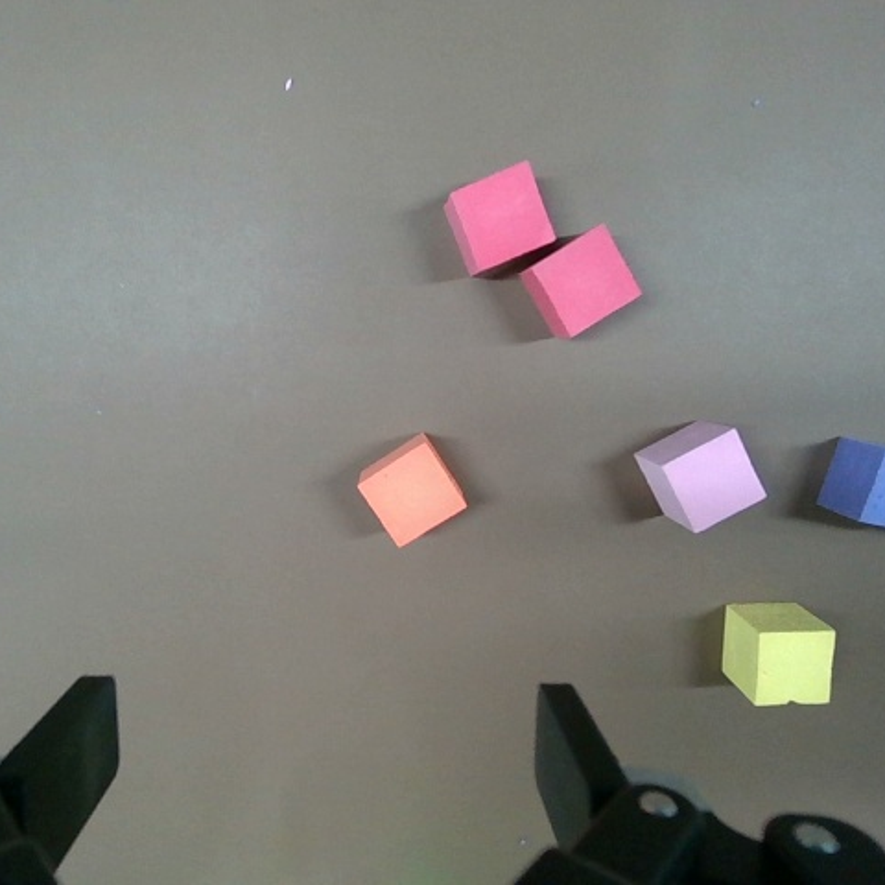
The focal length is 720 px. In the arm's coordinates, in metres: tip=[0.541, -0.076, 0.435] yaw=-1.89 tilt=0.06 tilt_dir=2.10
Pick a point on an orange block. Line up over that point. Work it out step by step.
Orange block: pixel (410, 487)
Where the gripper would land: (378, 464)
Offset right in the picture ≈ 0.024 m
Offset up in the picture ≈ -0.015 m
Picture right, in the arm's axes = (cos(yaw), sin(yaw)) = (cos(-1.89), sin(-1.89)) = (-0.314, -0.949)
Picture up, in the arm's axes = (-sin(yaw), cos(yaw)) = (0.949, -0.314)
Move = offset right × picture right + offset up × picture up = 0.024 × (-0.314, -0.949) + (-0.015) × (0.949, -0.314) = (-0.022, -0.018) m
Goal = tip + move = (0.541, -0.076) + (-0.022, -0.018) = (0.519, -0.094) m
Length of the move = √((-0.022)² + (-0.018)²) = 0.028 m
Lined up already (within 0.02 m)? 0.028 ≥ 0.02, so no
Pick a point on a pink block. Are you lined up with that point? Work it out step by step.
Pink block: pixel (500, 222)
Where the gripper would land: (378, 464)
Offset right in the picture ≈ 0.091 m
Offset up in the picture ≈ 0.177 m
Picture right, in the arm's axes = (cos(yaw), sin(yaw)) = (cos(-1.89), sin(-1.89)) = (-0.314, -0.949)
Picture up, in the arm's axes = (-sin(yaw), cos(yaw)) = (0.949, -0.314)
Move = offset right × picture right + offset up × picture up = 0.091 × (-0.314, -0.949) + 0.177 × (0.949, -0.314) = (0.139, -0.142) m
Goal = tip + move = (0.541, -0.076) + (0.139, -0.142) = (0.680, -0.218) m
Length of the move = √(0.139² + (-0.142)²) = 0.199 m
Lined up (within 0.02 m)? 0.199 ≥ 0.02, so no
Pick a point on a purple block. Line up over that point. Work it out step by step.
Purple block: pixel (701, 474)
Where the gripper would land: (378, 464)
Offset right in the picture ≈ 0.241 m
Offset up in the picture ≈ -0.009 m
Picture right, in the arm's axes = (cos(yaw), sin(yaw)) = (cos(-1.89), sin(-1.89)) = (-0.314, -0.949)
Picture up, in the arm's axes = (-sin(yaw), cos(yaw)) = (0.949, -0.314)
Move = offset right × picture right + offset up × picture up = 0.241 × (-0.314, -0.949) + (-0.009) × (0.949, -0.314) = (-0.084, -0.226) m
Goal = tip + move = (0.541, -0.076) + (-0.084, -0.226) = (0.457, -0.302) m
Length of the move = √((-0.084)² + (-0.226)²) = 0.241 m
Lined up already (within 0.02 m)? 0.241 ≥ 0.02, so no
